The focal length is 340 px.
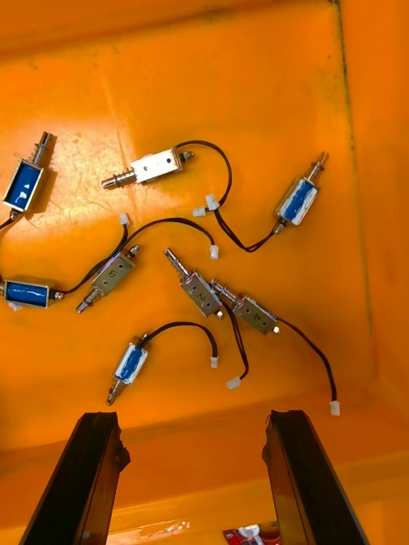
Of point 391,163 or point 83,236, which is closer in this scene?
point 391,163

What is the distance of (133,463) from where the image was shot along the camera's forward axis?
8.79 inches

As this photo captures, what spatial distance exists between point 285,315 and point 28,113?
219mm

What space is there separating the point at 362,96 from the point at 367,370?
0.19 m

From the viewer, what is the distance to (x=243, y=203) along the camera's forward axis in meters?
0.23

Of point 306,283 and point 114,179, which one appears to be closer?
point 114,179

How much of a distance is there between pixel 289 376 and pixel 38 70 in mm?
270

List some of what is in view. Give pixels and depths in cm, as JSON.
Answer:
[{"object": "yellow bin", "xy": [256, 103], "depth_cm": 21.5}]

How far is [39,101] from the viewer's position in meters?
0.21

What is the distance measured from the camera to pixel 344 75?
21.3 centimetres

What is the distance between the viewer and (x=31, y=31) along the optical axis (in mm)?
196

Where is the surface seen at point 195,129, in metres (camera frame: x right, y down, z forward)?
(-0.001, -0.088, 0.217)

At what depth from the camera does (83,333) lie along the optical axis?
24.0cm

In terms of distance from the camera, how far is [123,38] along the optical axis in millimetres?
206

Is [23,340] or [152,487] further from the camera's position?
[23,340]

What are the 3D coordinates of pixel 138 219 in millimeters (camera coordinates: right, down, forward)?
(-39, -30, 226)

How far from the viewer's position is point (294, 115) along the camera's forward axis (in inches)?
8.54

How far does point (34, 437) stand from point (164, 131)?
0.24 meters
